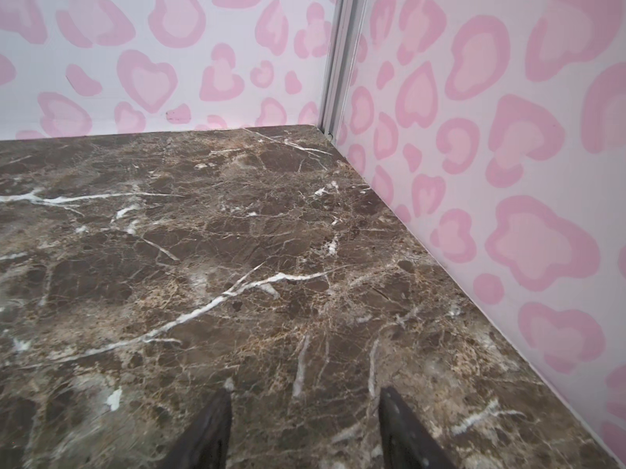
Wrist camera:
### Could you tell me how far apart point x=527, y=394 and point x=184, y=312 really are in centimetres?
26.6 cm.

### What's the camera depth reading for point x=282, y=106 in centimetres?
47.0 cm.

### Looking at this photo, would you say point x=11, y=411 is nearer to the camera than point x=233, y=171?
Yes.

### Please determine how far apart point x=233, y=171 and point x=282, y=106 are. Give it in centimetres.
19.5 cm.

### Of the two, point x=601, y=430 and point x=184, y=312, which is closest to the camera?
Point x=184, y=312.

